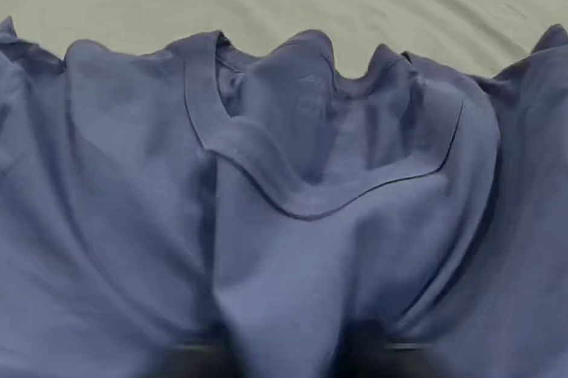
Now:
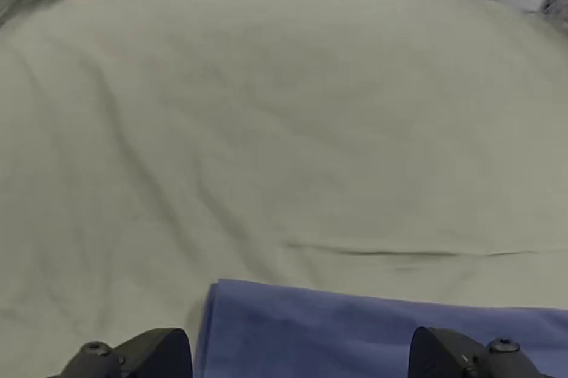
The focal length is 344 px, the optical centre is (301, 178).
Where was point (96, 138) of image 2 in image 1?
[473, 26]
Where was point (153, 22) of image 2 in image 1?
out of view
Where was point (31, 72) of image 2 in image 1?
out of view
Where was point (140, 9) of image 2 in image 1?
out of view
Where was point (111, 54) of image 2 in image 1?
out of view
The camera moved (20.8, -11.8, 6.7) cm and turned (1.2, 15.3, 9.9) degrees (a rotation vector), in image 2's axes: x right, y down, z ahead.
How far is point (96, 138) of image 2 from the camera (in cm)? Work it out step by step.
Match in image 1: (473, 26)
Lens distortion: too large to triangulate
Depth ≈ 22.7 cm
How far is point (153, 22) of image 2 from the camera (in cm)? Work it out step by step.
Match in image 1: out of view, so can't triangulate
Depth ≈ 37.2 cm
